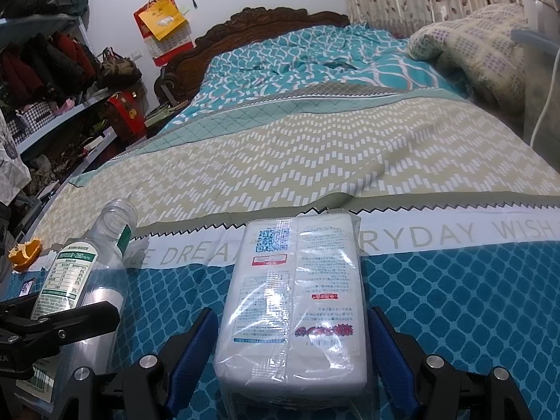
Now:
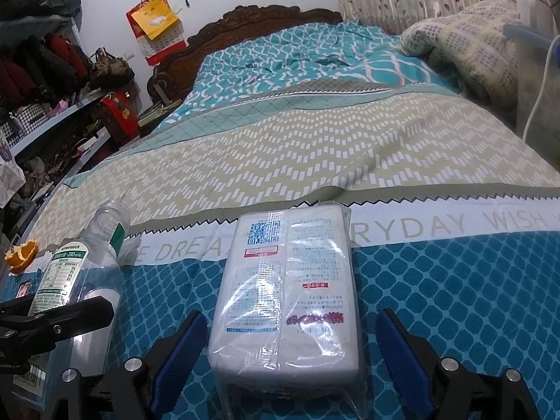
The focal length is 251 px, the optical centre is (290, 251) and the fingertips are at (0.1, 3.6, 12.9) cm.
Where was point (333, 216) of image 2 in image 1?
[343, 225]
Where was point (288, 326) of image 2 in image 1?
[296, 338]
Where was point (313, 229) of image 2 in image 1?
[323, 238]
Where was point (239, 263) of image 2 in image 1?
[247, 270]
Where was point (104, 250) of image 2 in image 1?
[111, 252]
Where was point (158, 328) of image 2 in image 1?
[163, 333]
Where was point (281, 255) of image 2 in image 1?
[290, 265]
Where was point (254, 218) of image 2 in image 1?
[262, 224]
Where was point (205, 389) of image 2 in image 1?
[210, 397]
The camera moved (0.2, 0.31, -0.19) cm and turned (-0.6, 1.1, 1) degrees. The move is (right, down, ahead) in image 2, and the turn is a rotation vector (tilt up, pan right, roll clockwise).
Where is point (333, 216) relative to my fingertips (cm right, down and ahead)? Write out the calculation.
Same point in image 1: (343, 225)
Lens distortion: small
With the camera's turn undone = (343, 225) rotated by (0.6, -1.1, -1) degrees = (338, 222)
Shift in y = 222 - 216 = 6 px, too small to triangulate
Depth by eye ≈ 12.8 cm
Right of the camera = (x - centre x) * depth / focal length = (333 - 290) * 12.8 / 251 = 2.2 cm
Down from the camera = (y - centre y) * depth / focal length = (216 - 251) * 12.8 / 251 = -1.8 cm
From the fingertips = (right, down, depth) - fingertips = (2.2, -1.8, 12.8) - (0.1, 3.6, 12.9) = (2.1, -5.4, -0.1) cm
Would closing now pinch that exact spot? no
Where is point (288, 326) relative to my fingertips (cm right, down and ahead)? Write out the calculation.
Same point in image 1: (296, 338)
Lens distortion: small
With the camera's turn undone = (296, 338) rotated by (0.6, -1.1, -1) degrees = (293, 335)
Shift in y = 335 - 326 = 9 px, too small to triangulate
Depth by eye ≈ 9.3 cm
Right of the camera = (x - centre x) * depth / focal length = (288 - 290) * 9.3 / 251 = -0.1 cm
Down from the camera = (y - centre y) * depth / focal length = (326 - 251) * 9.3 / 251 = 2.8 cm
From the fingertips = (right, down, depth) - fingertips = (-0.1, 2.8, 9.3) - (0.1, 3.6, 12.9) = (-0.2, -0.8, -3.6) cm
Would closing now pinch that exact spot? maybe
